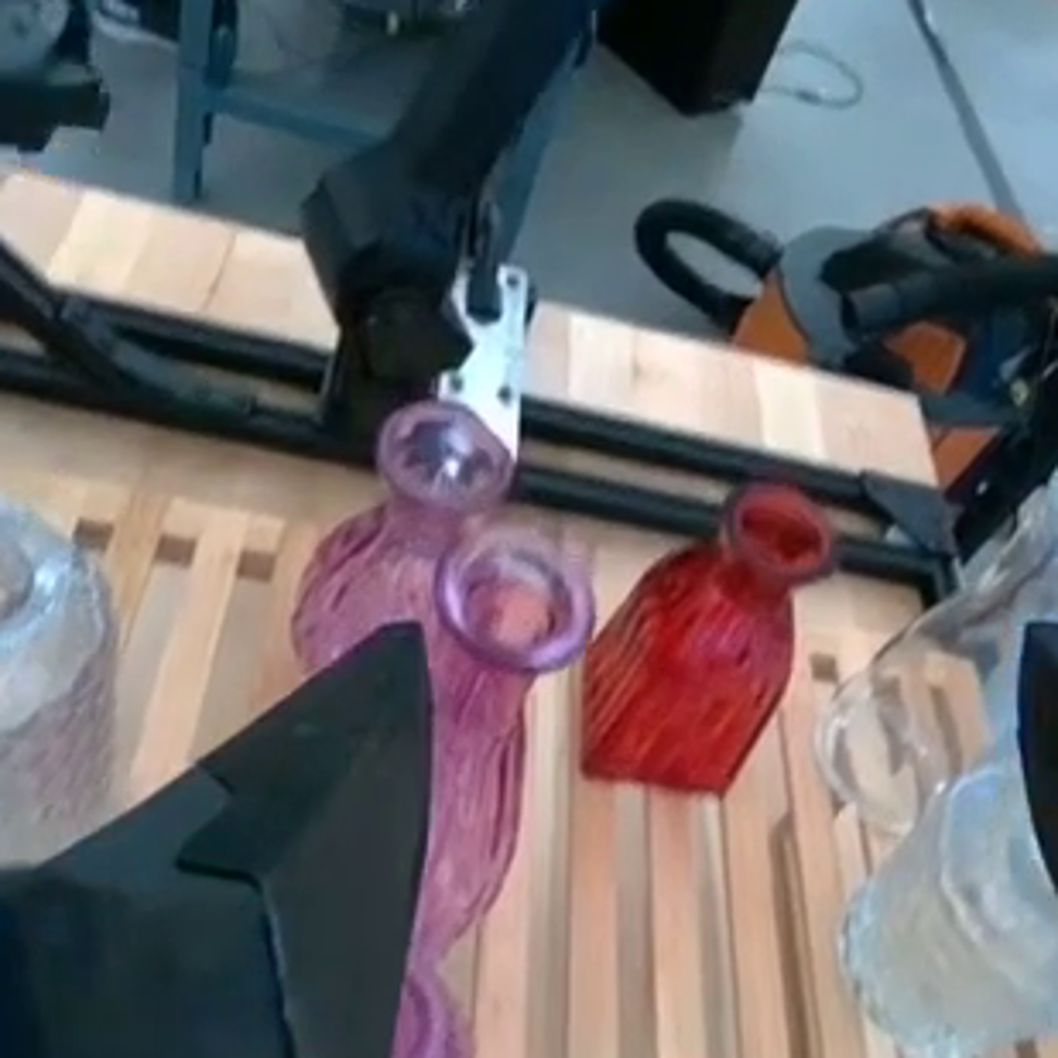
1. Tap the small vase near x=518, y=614 on its left side, camera view. Does the small vase near x=518, y=614 end up closer or farther, relative to the red vase near x=693, y=652?
closer
2. Which half of the photo could you skip when looking for the red vase near x=693, y=652, right or left?
left
3. If the small vase near x=518, y=614 were picked up and set down right beside the red vase near x=693, y=652, would it have moved mostly toward the camera or away from the camera?
away from the camera
4. Imagine walking toward the camera from a point far beyond both objects along its line of sight. Which would you reach first, the small vase near x=518, y=614 or the red vase near x=693, y=652?
the red vase
